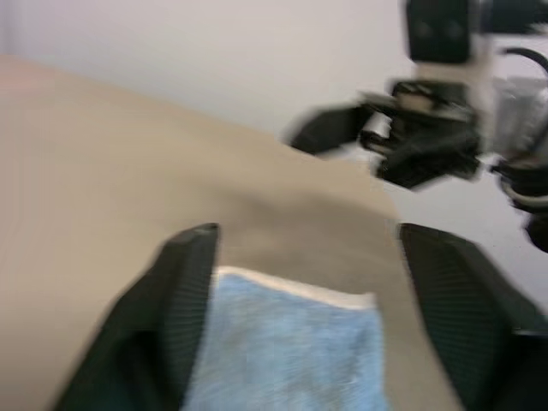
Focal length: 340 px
Prompt: In three-dimensional space, how far apart are the towel @ (x=291, y=354) and the point at (x=332, y=304)?
(A) 1.1cm
(B) 6.6cm
(C) 2.0cm
(D) 3.6cm
Response: B

Prompt: Tell which is farther away: the point at (x=475, y=273) or the point at (x=333, y=131).
(A) the point at (x=333, y=131)
(B) the point at (x=475, y=273)
Response: A

Prompt: Depth estimate for the towel @ (x=291, y=354), please.
(A) 12.7cm
(B) 21.8cm
(C) 7.4cm
Response: B

